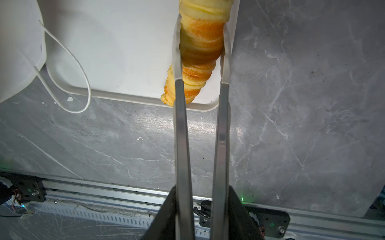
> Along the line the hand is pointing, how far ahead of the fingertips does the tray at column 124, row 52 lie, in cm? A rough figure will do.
18 centimeters
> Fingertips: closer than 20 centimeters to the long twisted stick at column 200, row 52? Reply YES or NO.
YES
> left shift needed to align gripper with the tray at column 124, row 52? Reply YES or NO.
YES
